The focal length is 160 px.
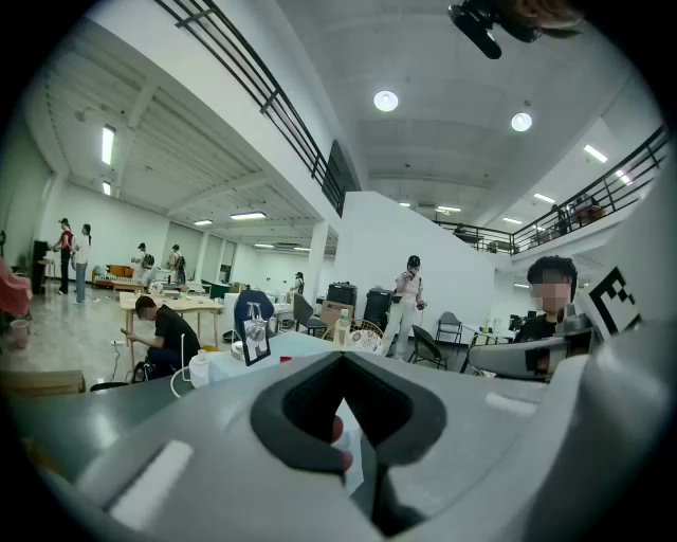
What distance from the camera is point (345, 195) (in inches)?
166.80

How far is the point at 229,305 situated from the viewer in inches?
145.14

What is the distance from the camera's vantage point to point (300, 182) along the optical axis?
2275 millimetres

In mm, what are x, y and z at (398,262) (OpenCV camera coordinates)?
(1344, -248, 3547)

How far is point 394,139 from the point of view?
12.754 ft

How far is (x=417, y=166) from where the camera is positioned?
474.7cm

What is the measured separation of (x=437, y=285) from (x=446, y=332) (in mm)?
1083

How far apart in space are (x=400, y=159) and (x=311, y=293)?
17.316 feet

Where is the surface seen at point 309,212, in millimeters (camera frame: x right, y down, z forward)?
(-589, -1177, 2962)

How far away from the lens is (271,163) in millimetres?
1643

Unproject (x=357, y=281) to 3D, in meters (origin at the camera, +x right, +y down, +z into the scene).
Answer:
(0.408, 0.197, 3.762)

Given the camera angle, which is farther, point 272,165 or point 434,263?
point 434,263

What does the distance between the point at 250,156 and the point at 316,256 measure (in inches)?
81.59

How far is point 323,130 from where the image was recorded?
9.573 feet

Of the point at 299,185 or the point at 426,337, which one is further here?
the point at 299,185

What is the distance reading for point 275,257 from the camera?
17.839 feet

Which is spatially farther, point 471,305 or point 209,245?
point 209,245

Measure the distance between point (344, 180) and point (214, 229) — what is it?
15.831ft

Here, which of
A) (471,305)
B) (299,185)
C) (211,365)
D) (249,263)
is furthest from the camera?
(249,263)

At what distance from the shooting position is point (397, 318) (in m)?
2.150

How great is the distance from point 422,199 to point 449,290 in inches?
201.84

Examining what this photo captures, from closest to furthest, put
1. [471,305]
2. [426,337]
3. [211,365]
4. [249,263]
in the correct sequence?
1. [211,365]
2. [426,337]
3. [471,305]
4. [249,263]

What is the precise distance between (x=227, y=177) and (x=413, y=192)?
667.6 centimetres
